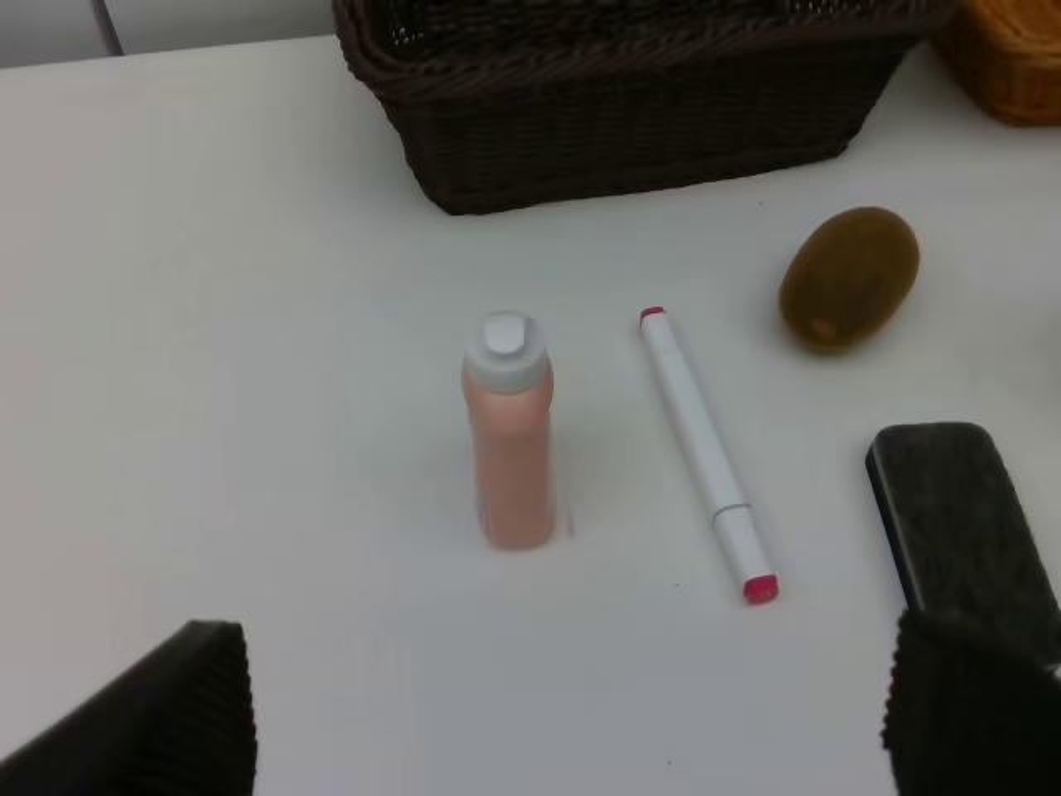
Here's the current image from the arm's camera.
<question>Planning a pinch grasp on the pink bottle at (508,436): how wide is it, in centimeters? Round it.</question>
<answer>3 centimeters</answer>
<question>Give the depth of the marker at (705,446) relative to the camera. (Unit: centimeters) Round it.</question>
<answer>44 centimeters</answer>
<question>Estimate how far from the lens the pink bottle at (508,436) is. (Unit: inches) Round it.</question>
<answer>14 inches</answer>
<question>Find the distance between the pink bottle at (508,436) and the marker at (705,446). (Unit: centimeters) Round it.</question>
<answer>12 centimeters</answer>
